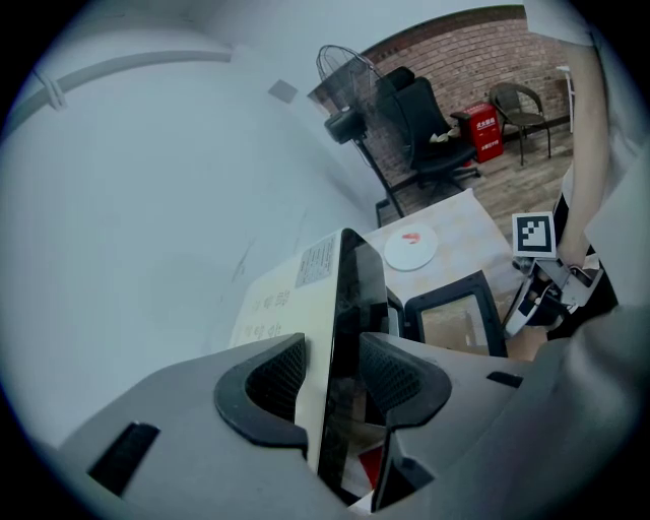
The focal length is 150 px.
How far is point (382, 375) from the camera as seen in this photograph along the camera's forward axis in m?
0.079

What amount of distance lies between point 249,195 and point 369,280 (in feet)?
1.719

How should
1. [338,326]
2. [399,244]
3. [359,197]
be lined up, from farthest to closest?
[359,197] > [399,244] > [338,326]

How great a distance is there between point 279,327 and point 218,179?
0.523 metres

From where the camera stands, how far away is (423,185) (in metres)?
1.344

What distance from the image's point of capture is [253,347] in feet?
0.256

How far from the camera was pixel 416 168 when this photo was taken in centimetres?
103.6

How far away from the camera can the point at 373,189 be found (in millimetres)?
1705

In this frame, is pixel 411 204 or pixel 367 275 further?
pixel 411 204

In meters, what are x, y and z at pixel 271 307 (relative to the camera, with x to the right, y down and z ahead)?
(-0.062, 0.053, 0.155)

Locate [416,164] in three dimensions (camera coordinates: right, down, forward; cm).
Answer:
(71.2, -76.9, 104.4)

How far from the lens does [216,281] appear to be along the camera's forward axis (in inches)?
13.18

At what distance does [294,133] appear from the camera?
86.3 centimetres

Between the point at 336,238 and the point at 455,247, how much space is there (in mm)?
341

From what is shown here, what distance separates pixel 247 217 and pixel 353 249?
441 mm

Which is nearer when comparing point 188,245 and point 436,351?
point 436,351

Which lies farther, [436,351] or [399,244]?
[399,244]

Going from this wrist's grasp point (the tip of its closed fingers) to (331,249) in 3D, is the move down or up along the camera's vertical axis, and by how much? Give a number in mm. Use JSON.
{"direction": "up", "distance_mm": 62}

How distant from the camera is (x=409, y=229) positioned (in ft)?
1.418

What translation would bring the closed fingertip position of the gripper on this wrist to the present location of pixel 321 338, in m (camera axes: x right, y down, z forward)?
(-0.014, 0.010, 0.002)

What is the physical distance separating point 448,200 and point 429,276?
26.7 cm

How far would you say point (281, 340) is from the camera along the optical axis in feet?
0.313

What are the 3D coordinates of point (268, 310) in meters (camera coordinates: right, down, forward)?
(-0.066, 0.057, 0.156)

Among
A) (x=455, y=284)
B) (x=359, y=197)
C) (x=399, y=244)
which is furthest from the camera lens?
(x=359, y=197)

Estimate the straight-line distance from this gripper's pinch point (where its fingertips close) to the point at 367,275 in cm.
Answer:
6.0

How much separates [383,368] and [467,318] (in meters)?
0.283

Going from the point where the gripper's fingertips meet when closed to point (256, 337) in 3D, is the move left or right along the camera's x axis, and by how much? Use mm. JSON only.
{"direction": "left", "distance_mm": 88}
